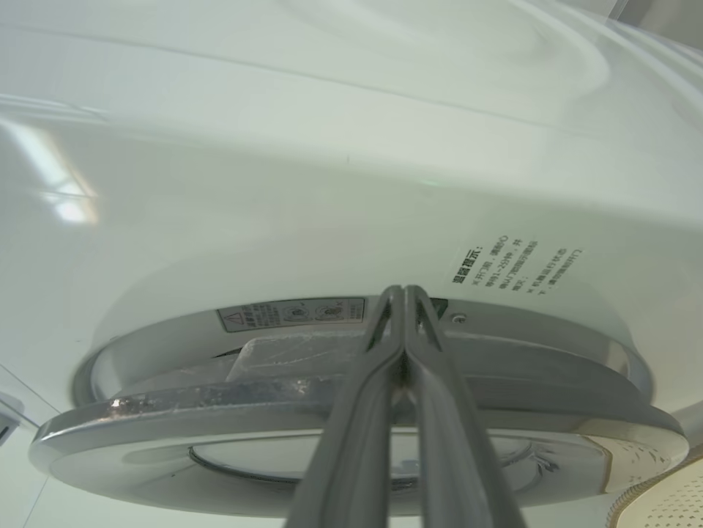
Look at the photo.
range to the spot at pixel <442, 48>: 6 in.
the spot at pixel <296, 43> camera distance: 5 in.
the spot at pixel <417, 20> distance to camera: 6 in.
